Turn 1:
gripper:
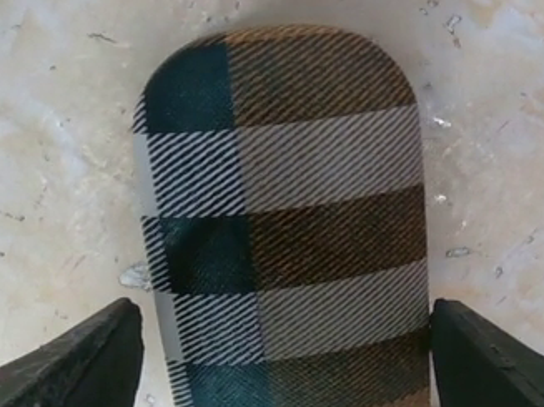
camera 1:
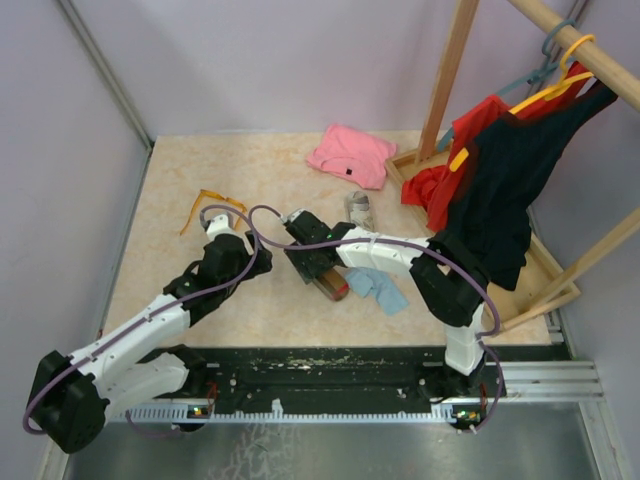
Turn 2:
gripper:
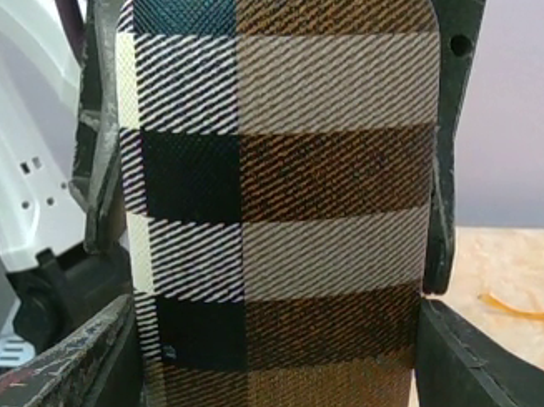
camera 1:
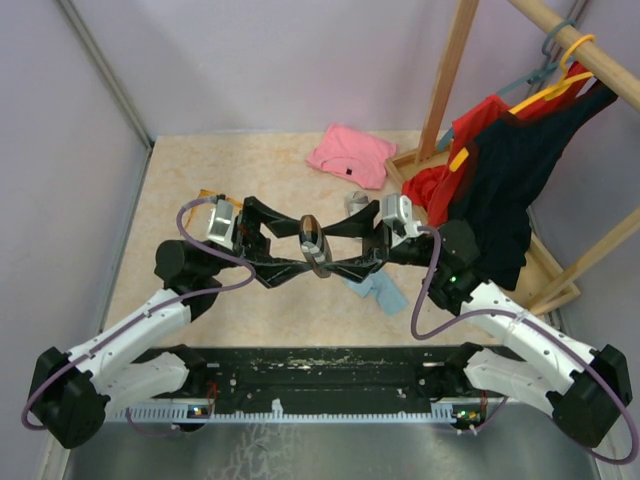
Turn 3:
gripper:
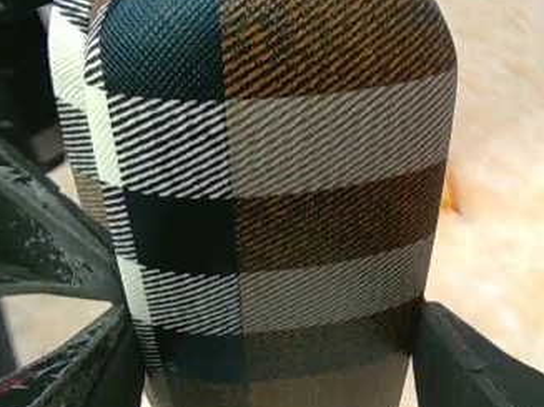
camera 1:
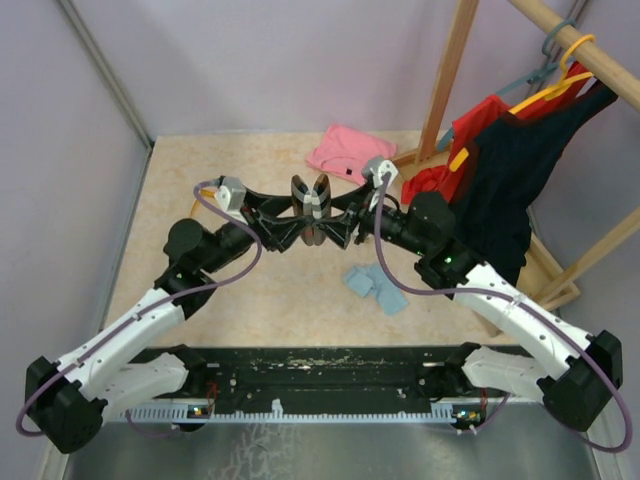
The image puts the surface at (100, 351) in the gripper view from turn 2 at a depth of 4 inches.
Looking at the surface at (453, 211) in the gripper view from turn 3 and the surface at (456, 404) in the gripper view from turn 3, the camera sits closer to the surface at (456, 404) in the gripper view from turn 3.
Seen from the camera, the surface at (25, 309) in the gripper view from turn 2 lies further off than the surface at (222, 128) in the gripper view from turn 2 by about 15 inches.
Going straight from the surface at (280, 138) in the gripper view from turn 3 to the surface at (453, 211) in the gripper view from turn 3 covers 20 inches.
